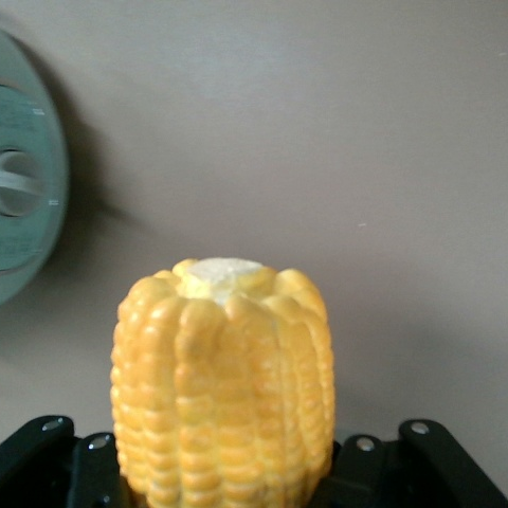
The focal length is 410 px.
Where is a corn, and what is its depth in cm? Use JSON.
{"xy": [223, 394], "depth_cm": 8.1}
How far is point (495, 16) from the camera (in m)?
0.27
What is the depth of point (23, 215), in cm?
25.6
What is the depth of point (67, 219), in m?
0.34
